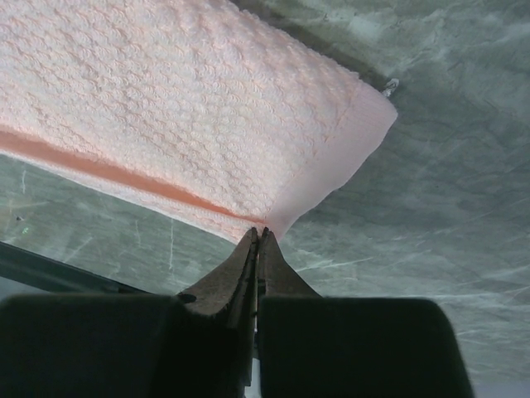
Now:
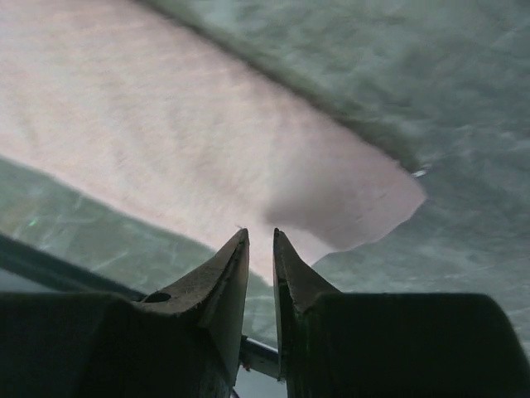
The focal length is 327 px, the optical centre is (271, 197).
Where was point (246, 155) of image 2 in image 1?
[176, 93]
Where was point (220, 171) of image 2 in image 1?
[154, 119]
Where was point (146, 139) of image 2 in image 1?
[62, 88]
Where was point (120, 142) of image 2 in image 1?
[36, 95]
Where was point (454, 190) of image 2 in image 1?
[431, 113]
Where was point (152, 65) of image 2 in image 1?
out of view
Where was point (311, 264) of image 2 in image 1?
[283, 231]
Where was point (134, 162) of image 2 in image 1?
[59, 120]
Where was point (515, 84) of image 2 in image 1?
out of view
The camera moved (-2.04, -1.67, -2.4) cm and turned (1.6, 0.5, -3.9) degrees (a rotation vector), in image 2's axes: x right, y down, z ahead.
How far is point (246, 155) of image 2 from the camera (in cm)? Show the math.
Match in image 1: (176, 93)
Lens distortion: small
Corrected for the turn = (176, 93) rotated by (-1.6, -0.5, 3.9) degrees = (181, 96)
Parallax in x = 181 - 246 = -65 px
Pixels from centre = 181 - 271 = -90 px
Depth = (focal length * move right - pixels from centre * move ahead) / parallax = (327 * (-2.04) - (-90) * (-2.4)) / (-65) = (-667.08 - 216) / (-65) = -883.08 / (-65) = 13.6 cm
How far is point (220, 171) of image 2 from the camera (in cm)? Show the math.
Match in image 1: (154, 119)
Lens distortion: small
Corrected for the turn = (154, 119) rotated by (-1.6, -0.5, 3.9) degrees = (157, 121)
Parallax in x = 157 - 220 = -63 px
Pixels from centre = 157 - 271 = -114 px
Depth = (focal length * move right - pixels from centre * move ahead) / parallax = (327 * (-2.04) - (-114) * (-2.4)) / (-63) = (-667.08 - 273.6) / (-63) = -940.68 / (-63) = 14.9 cm
